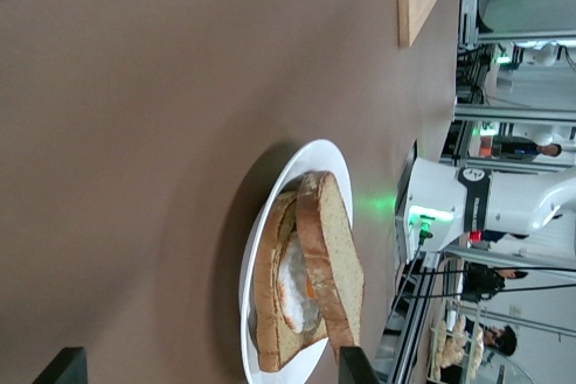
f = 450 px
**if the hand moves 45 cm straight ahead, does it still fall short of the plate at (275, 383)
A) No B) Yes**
A

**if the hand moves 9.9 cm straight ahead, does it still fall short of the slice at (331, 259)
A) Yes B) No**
A

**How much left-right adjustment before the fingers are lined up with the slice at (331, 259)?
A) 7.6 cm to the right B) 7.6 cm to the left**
A

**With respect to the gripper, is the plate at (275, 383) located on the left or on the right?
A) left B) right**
B

